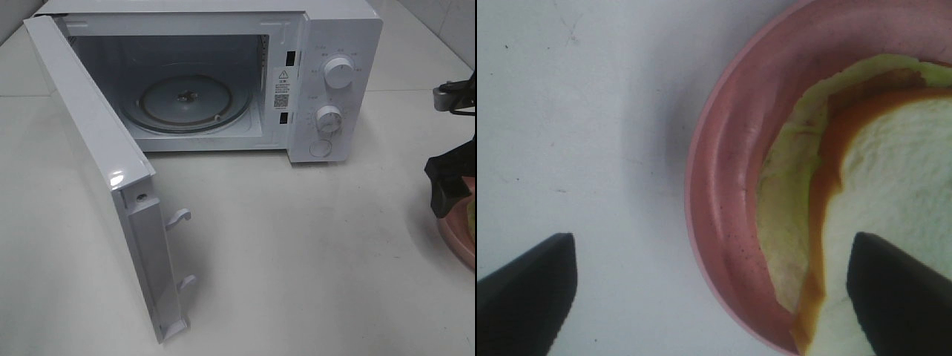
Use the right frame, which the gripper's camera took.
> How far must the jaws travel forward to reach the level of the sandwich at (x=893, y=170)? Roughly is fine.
I'd say 6 centimetres.
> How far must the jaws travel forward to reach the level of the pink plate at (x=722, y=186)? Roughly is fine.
I'd say 9 centimetres.
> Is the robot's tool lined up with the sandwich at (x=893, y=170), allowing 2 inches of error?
no
